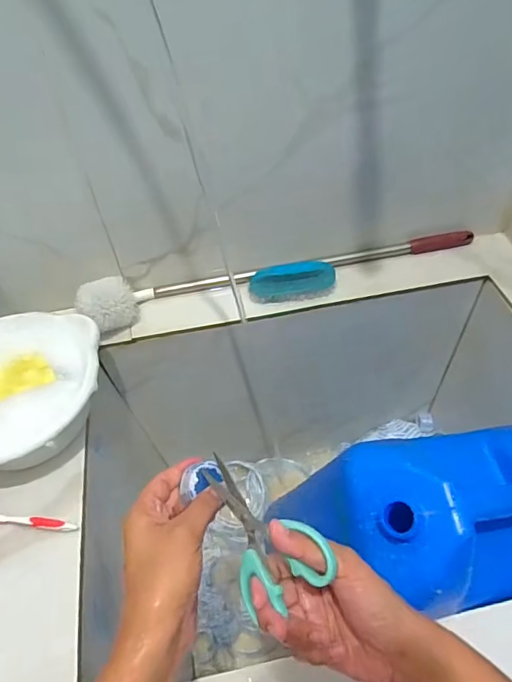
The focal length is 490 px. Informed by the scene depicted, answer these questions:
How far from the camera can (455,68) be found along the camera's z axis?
58.0 cm

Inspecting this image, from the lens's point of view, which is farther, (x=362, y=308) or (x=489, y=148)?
(x=362, y=308)

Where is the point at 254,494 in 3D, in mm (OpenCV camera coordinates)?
(-4, 299, 950)

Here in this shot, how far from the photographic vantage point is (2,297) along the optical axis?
25.90 inches

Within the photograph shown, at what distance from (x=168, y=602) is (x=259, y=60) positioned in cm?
52.9

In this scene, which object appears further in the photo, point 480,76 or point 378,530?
point 480,76

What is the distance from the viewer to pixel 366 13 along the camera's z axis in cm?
51.2

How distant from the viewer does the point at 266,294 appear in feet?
2.302

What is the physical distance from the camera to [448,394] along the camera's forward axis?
35.52 inches

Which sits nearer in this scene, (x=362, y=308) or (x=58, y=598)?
(x=58, y=598)

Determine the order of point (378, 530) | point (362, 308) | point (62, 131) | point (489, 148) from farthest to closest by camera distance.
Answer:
point (362, 308), point (489, 148), point (62, 131), point (378, 530)

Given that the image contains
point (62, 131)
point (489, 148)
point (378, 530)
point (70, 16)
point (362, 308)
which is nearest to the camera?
point (378, 530)

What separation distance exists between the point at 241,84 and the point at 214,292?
0.291m

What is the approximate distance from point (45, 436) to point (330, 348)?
0.508 meters

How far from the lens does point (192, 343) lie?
0.716 m

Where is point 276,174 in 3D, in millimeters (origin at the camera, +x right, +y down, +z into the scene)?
(27, -216, 632)

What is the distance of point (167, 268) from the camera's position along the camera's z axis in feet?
2.329

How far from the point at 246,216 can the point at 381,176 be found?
7.55 inches

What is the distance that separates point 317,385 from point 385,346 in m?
0.140

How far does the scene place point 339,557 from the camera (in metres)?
0.315

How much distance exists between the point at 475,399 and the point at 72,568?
69.2cm

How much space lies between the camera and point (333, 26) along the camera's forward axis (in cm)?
52.1

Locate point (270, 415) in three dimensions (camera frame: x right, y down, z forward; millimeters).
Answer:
(26, 135, 886)
